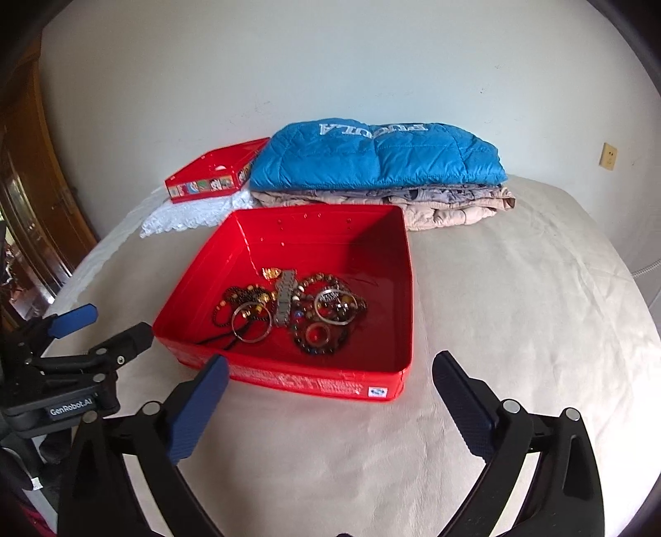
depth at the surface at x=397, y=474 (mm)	160
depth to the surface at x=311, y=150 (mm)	417
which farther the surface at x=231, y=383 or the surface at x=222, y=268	surface at x=222, y=268
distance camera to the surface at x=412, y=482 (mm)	153
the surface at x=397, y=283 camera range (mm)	306
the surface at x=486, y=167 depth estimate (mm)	331
